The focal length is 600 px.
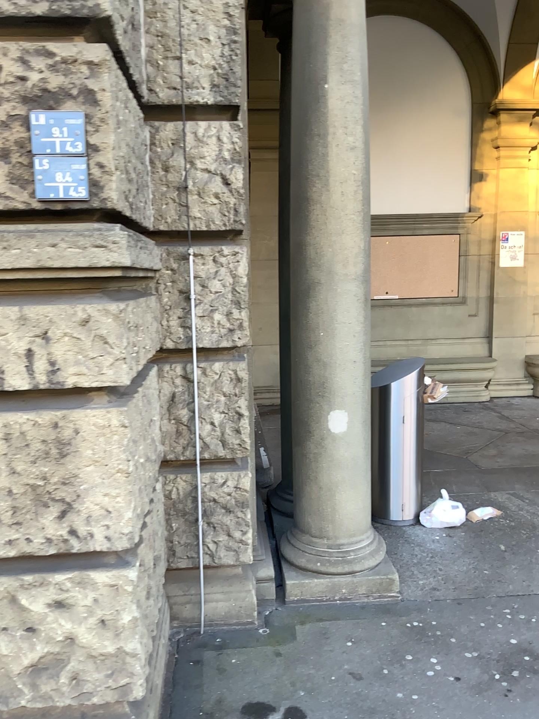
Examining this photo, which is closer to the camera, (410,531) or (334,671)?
(334,671)

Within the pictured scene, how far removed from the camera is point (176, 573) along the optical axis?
2.78 metres

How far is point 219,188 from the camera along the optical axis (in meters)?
2.53

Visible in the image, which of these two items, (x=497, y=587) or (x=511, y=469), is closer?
(x=497, y=587)

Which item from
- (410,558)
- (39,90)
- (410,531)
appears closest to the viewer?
(39,90)

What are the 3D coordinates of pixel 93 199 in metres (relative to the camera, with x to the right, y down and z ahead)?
(-0.49, -0.43, 1.67)

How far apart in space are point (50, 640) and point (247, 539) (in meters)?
1.07

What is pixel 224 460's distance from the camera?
2.69 metres

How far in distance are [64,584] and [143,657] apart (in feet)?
1.16

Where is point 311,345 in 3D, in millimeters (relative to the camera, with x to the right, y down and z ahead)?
(213, -30, 2932)

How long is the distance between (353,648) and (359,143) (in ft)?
7.54

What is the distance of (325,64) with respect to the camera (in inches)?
108

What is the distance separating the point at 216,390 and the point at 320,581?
45.7 inches

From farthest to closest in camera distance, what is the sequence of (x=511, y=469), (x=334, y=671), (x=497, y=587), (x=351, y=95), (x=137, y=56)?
(x=511, y=469) → (x=497, y=587) → (x=351, y=95) → (x=334, y=671) → (x=137, y=56)

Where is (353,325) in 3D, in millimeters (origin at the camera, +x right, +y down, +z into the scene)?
(419, -126, 2924)

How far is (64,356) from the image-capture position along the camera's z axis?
1.71m

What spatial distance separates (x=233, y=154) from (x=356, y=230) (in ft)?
2.37

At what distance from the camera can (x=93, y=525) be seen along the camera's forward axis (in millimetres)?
1802

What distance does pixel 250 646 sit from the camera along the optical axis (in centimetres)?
259

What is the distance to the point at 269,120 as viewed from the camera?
3656 mm

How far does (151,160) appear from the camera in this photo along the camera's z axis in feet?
7.89

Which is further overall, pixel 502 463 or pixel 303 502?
pixel 502 463

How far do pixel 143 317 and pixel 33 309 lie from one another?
322 millimetres
